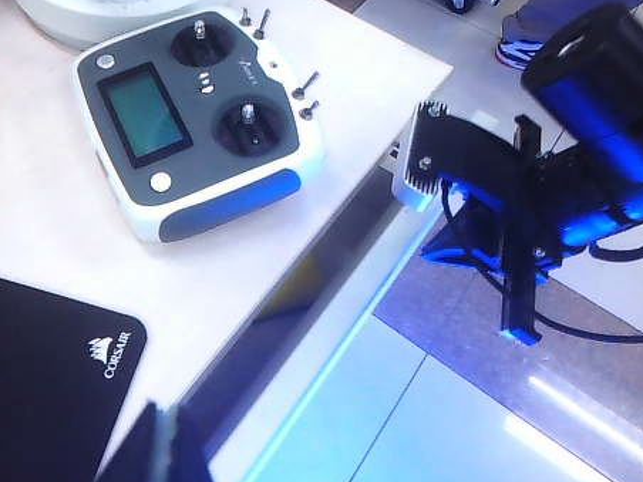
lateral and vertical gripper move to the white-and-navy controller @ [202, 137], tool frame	left 1.1 cm and down 12.0 cm
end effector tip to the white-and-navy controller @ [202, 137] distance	34.4 cm
